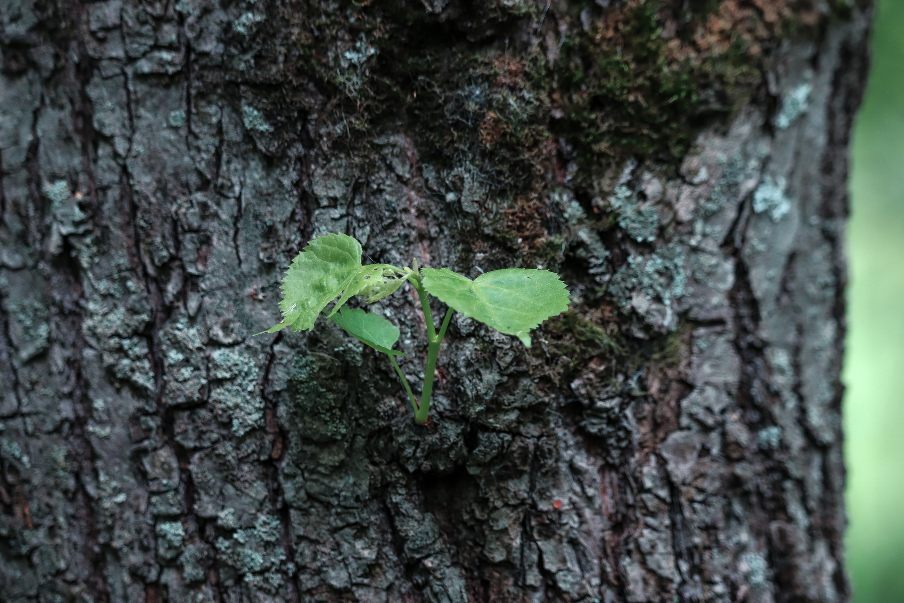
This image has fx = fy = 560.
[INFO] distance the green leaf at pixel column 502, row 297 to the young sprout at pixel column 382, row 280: 4.0 cm
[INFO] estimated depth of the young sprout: 18.5 cm
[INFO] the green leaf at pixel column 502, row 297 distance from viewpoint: 18.2 cm
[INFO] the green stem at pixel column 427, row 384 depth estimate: 20.9 cm
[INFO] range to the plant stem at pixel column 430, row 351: 20.0 cm
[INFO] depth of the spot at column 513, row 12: 22.6 cm
